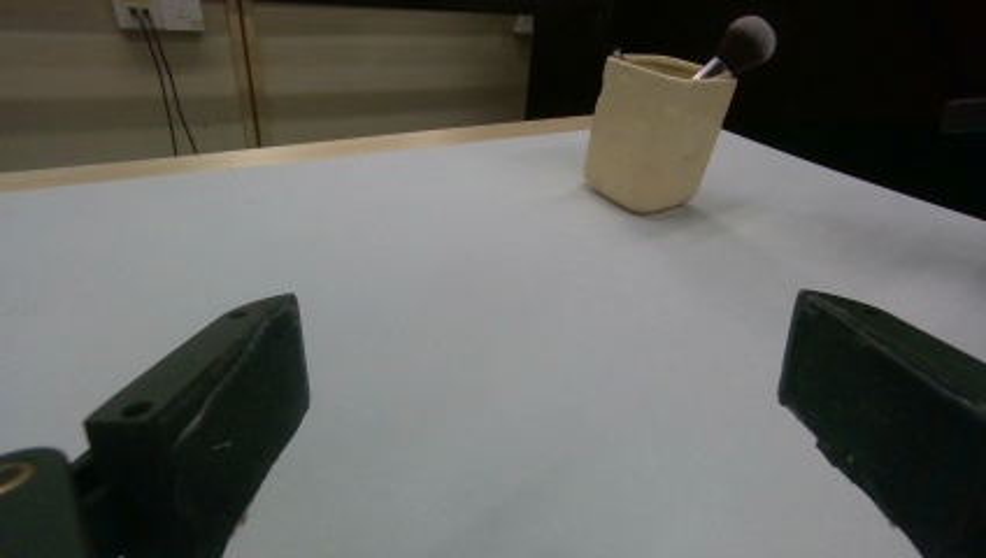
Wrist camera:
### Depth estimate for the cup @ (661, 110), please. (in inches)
The cup @ (661, 110) sits about 14.4 inches away.

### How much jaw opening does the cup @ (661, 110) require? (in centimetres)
Looks like 9.6 centimetres.

